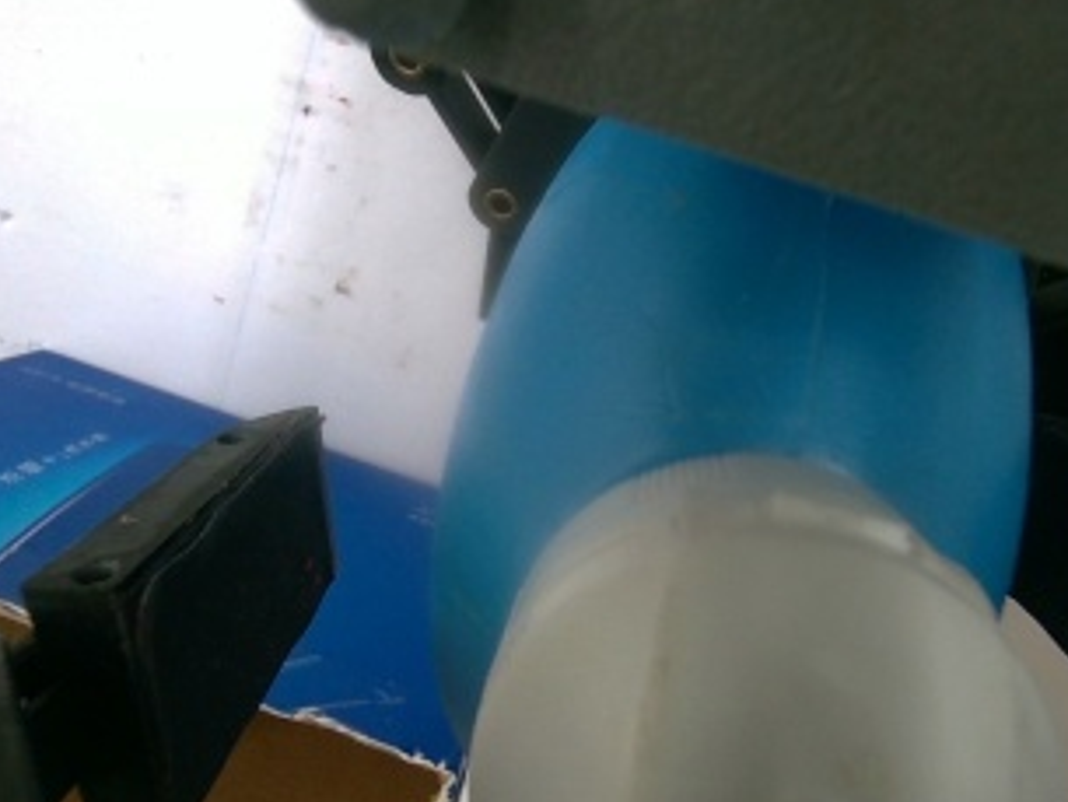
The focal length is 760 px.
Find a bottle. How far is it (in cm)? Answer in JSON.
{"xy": [730, 513], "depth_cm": 5.7}
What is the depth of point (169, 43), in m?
0.316
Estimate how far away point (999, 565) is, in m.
0.075
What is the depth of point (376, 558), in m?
0.290
